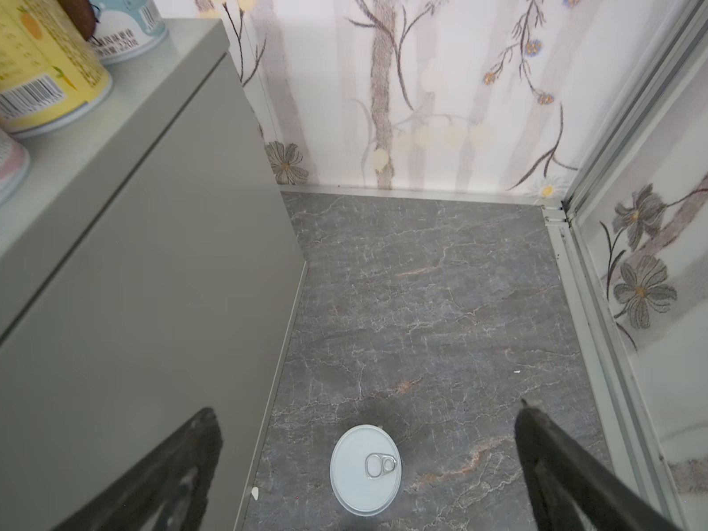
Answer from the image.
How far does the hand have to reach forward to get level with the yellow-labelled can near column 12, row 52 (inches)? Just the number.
4.2
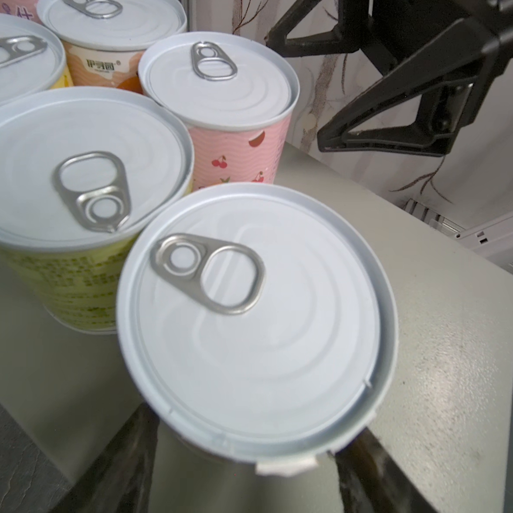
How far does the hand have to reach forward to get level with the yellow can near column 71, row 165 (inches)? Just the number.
1.4
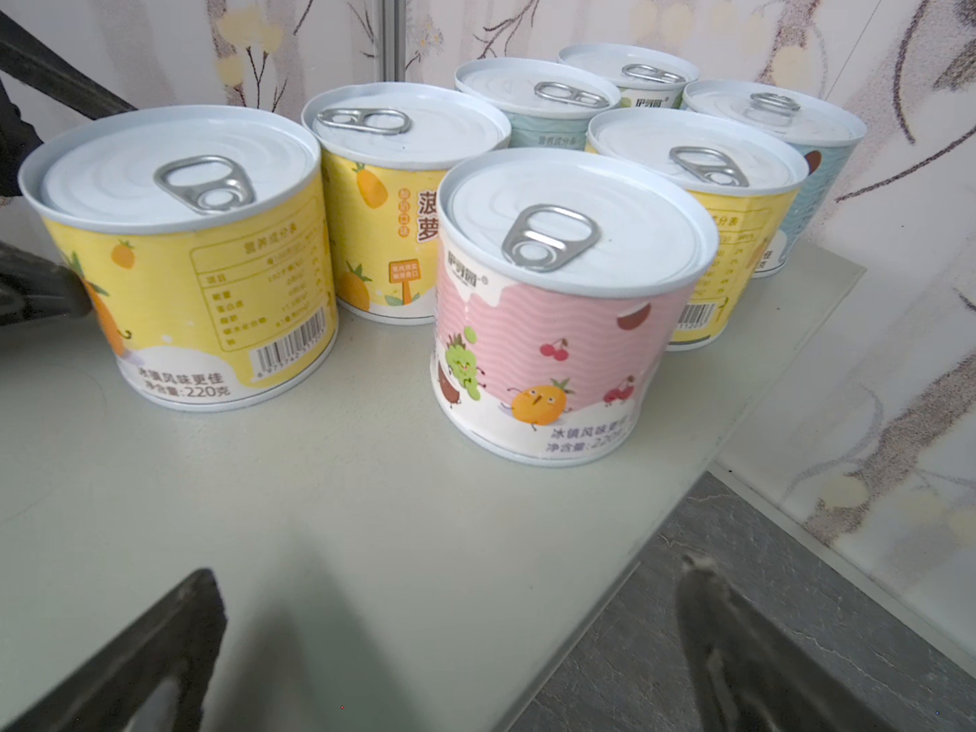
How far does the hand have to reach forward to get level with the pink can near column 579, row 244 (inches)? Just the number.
2.1
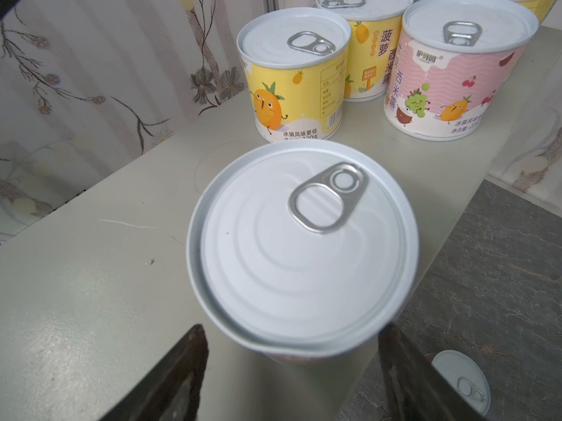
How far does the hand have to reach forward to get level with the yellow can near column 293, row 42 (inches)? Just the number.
4.9
